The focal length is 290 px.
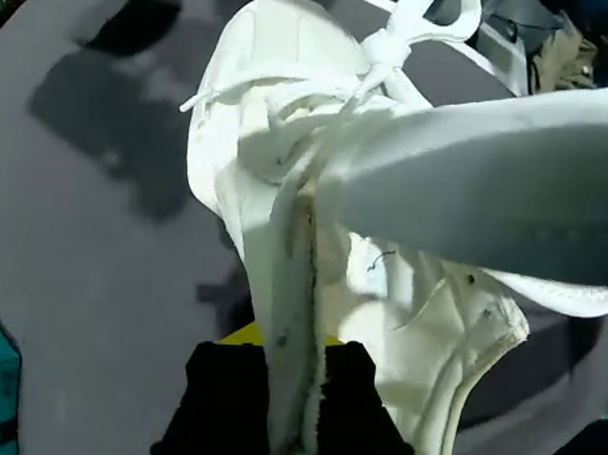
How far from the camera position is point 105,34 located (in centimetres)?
24.9

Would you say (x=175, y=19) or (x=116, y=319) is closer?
(x=116, y=319)

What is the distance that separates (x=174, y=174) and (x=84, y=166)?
111 mm

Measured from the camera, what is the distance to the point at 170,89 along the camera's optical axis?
245mm

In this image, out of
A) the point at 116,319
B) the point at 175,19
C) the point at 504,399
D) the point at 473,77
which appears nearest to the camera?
the point at 116,319

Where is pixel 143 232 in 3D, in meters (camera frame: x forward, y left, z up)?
(0.225, 0.142, -0.006)

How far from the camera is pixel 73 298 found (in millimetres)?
207

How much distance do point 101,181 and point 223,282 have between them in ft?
0.519

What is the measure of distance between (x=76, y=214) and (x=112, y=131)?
0.094 meters

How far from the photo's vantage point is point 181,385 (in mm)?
209

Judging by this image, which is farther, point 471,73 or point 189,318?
point 471,73

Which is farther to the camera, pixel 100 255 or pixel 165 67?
pixel 165 67

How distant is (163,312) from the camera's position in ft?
0.714

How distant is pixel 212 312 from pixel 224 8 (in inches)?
13.63

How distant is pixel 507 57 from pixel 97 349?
1.129 meters

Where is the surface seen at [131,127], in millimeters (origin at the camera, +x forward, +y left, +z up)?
(236, 173, 99)

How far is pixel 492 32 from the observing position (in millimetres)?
617

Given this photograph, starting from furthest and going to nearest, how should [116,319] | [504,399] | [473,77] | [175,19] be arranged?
1. [473,77]
2. [175,19]
3. [504,399]
4. [116,319]

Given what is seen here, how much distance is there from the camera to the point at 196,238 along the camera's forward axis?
0.752ft

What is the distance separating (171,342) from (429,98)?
1.171 ft

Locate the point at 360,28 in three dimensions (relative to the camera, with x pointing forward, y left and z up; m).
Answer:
(0.280, -0.071, 0.239)

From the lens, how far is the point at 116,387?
0.200 m

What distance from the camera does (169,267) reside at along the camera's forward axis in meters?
0.224
